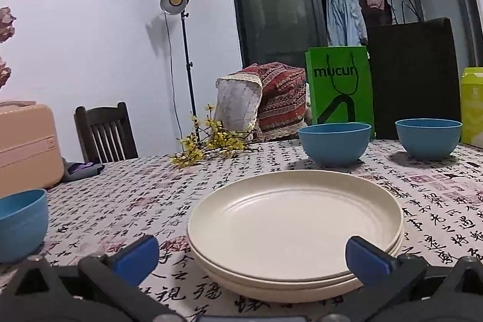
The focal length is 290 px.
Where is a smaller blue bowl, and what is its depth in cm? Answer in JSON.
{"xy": [424, 138], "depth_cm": 47.7}
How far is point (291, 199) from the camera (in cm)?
34.0
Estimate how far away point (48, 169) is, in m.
0.66
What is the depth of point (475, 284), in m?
0.06
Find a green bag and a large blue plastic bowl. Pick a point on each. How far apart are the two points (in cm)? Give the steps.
Green bag: pixel (339, 72), depth ≈ 75.5 cm
Large blue plastic bowl: pixel (334, 145), depth ≈ 50.9 cm
Gap across the image ≈ 25.1 cm
Depth gap = 75.5 - 50.9 = 24.6 cm
Distance = sqrt(gap across the image^2 + depth gap^2) = sqrt(25.1^2 + 24.6^2) = 35.1 cm
